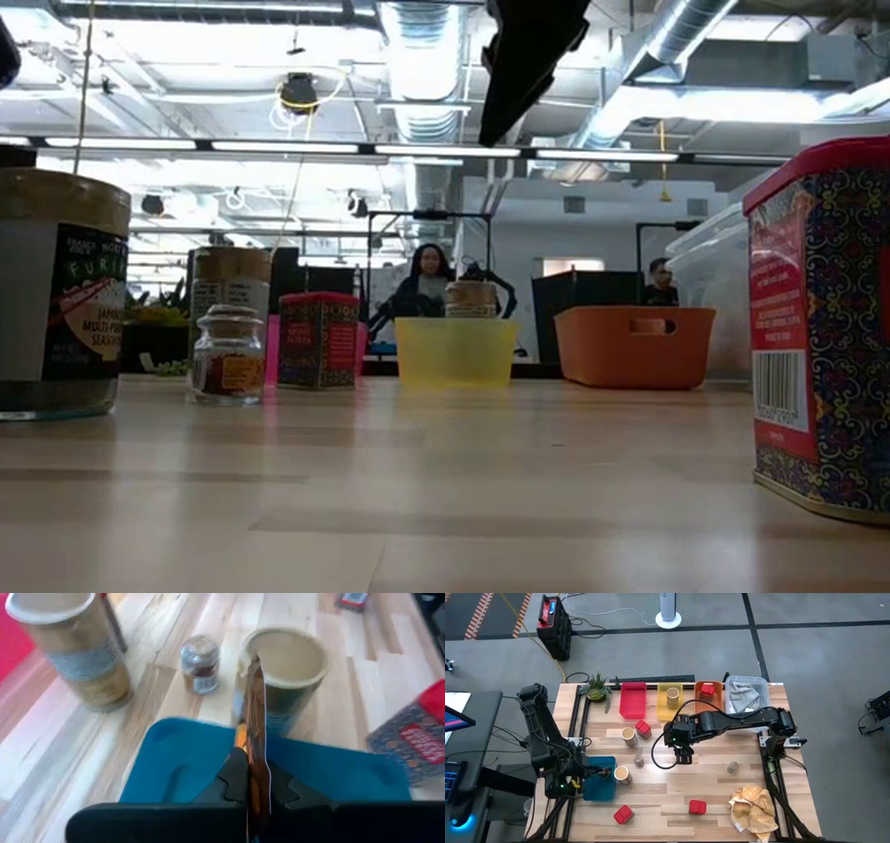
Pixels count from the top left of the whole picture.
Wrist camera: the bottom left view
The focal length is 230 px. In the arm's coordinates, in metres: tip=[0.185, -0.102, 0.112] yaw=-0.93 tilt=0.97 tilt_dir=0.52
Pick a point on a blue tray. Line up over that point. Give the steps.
Blue tray: pixel (180, 766)
Going straight down, the gripper lands at: (215, 815)
Error right in the picture ≈ -0.036 m
Error up in the picture ≈ 0.038 m
Picture right, in the arm's axes = (cos(yaw), sin(yaw)) = (cos(-0.93), sin(-0.93)) = (0.598, -0.802)
Picture up, in the arm's axes = (-sin(yaw), cos(yaw)) = (0.802, 0.598)
Move = error right × picture right + error up × picture up = -0.036 × (0.598, -0.802) + 0.038 × (0.802, 0.598) = (0.009, 0.052) m
New position = tip + move = (0.185, -0.102) + (0.009, 0.052) = (0.194, -0.050) m
Distance to move = √(0.009² + 0.052²) = 0.053 m
Lined up to begin with (within 0.02 m)? 0.053 ≥ 0.02, so no
